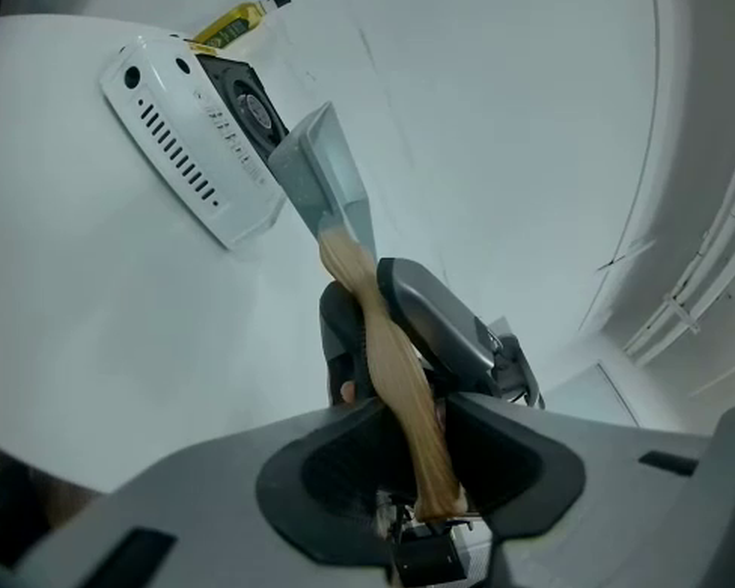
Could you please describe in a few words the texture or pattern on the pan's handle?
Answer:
Light brown wood grain
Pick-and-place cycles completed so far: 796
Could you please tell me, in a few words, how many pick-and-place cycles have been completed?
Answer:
796 cycles
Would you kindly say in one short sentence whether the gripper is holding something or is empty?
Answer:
The gripper is holding a pan by its handle.
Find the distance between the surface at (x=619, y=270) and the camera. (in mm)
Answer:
667
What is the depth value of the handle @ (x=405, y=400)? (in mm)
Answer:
96
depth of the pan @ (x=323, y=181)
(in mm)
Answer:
117
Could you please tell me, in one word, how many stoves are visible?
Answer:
One
